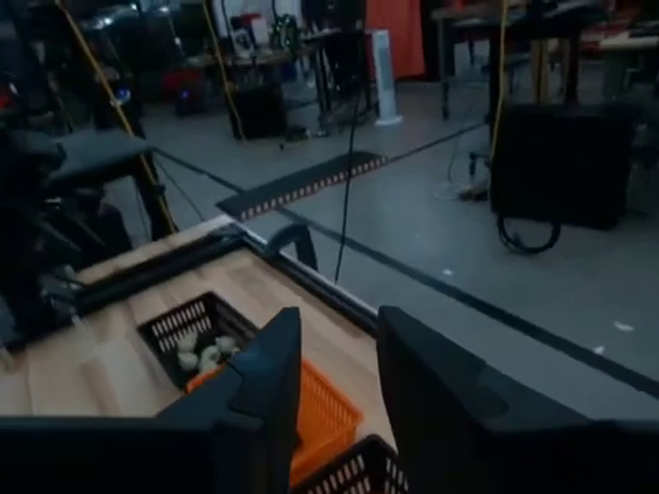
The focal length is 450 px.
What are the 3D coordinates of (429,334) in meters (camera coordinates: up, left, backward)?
(-0.017, -0.020, -0.090)

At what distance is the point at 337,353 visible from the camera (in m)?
0.55

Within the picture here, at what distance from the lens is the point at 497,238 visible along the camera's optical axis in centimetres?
236.7

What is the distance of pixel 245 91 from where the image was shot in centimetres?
469.9

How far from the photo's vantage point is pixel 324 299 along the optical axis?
2.117 feet

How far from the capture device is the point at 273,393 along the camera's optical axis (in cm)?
6.4

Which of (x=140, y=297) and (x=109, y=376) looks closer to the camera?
(x=109, y=376)

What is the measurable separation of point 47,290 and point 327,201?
2513 millimetres

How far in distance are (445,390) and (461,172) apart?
10.963 ft

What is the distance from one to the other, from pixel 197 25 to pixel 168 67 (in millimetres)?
699

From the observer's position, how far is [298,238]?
76.4 centimetres

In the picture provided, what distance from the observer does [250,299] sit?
674 mm

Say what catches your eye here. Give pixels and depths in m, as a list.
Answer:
- wooden table (85,371): 0.571 m
- orange basket (323,410): 0.442 m
- black basket (173,327): 0.579 m

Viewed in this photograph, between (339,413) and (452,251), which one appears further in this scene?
(452,251)

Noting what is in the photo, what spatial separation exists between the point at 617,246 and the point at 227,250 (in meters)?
2.01

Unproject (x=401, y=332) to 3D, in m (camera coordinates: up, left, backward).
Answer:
(-0.017, -0.014, -0.090)

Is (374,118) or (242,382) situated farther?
(374,118)

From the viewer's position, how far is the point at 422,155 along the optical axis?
143.91 inches
